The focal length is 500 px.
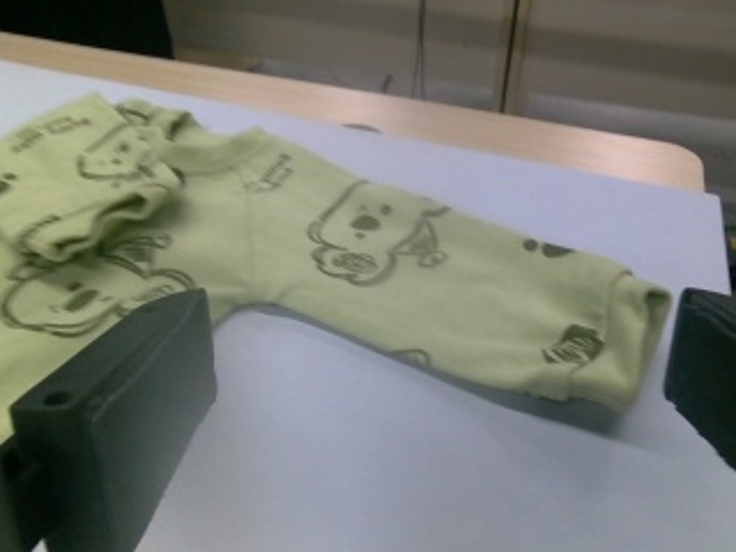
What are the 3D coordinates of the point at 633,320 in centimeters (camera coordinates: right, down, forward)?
(10.0, 1.7, 18.2)

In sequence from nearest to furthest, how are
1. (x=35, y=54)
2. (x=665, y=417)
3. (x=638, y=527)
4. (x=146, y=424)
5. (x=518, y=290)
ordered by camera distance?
1. (x=146, y=424)
2. (x=638, y=527)
3. (x=665, y=417)
4. (x=518, y=290)
5. (x=35, y=54)

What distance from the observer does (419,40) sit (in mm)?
1352

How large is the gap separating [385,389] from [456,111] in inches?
11.60

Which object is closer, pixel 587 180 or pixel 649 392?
pixel 649 392

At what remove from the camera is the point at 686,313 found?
0.08 meters

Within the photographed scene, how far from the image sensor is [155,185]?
10.29 inches

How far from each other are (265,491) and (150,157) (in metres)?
0.22

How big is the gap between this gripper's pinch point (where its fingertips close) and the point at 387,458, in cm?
8.6

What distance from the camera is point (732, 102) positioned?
1.15 m

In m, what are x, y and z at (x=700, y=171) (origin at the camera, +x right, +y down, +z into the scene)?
(0.233, -0.073, 0.336)

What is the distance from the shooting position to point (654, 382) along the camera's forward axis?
18.9 centimetres

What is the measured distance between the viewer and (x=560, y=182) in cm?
29.2

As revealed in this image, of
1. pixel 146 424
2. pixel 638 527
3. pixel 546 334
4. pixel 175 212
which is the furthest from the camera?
pixel 175 212

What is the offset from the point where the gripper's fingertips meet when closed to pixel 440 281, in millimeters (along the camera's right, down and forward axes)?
(19, -3, 121)

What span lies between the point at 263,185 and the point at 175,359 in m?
0.23

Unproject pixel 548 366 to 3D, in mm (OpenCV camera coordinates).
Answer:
(67, 34, 181)

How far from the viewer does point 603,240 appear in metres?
0.25

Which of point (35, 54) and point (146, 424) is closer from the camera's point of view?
point (146, 424)

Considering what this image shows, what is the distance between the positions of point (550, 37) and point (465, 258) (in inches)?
48.62

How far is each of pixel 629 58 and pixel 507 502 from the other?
1.34 meters

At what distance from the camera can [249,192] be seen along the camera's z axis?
0.29 m

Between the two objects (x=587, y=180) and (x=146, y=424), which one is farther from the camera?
(x=587, y=180)

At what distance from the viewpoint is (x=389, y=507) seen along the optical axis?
0.16 metres

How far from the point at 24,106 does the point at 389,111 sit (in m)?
0.29

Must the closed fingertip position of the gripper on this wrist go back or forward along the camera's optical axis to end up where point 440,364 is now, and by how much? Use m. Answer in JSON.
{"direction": "forward", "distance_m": 0.085}

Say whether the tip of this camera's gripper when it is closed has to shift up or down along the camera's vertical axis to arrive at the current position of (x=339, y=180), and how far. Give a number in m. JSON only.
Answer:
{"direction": "up", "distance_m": 0.062}
